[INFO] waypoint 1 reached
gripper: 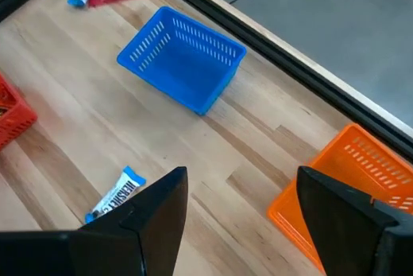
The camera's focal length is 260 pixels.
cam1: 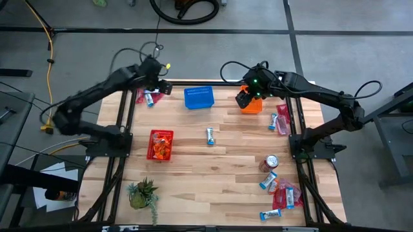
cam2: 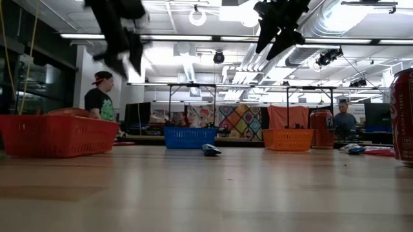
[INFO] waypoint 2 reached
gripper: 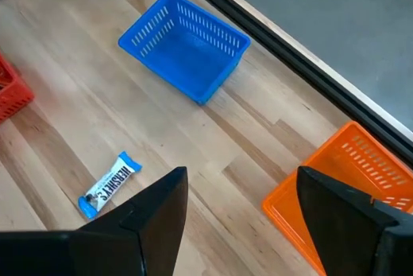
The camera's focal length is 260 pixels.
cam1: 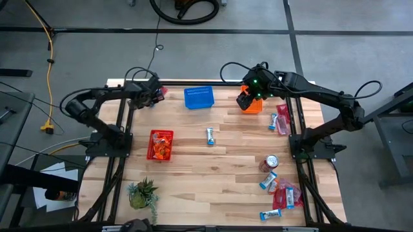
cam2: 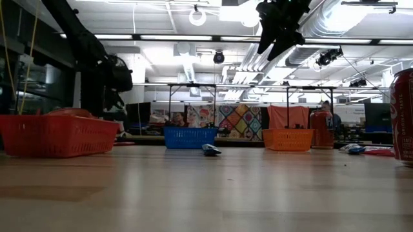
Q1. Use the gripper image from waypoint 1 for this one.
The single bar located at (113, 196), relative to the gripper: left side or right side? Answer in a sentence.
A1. The side of the gripper that the single bar located at (113, 196) is on is the left.

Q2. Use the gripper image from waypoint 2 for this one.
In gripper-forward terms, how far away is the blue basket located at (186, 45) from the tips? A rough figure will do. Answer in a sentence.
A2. The remaining forward travel before the fingers are even with the blue basket located at (186, 45) is 339 mm.

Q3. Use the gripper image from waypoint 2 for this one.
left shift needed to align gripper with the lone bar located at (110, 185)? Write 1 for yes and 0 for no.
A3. 1

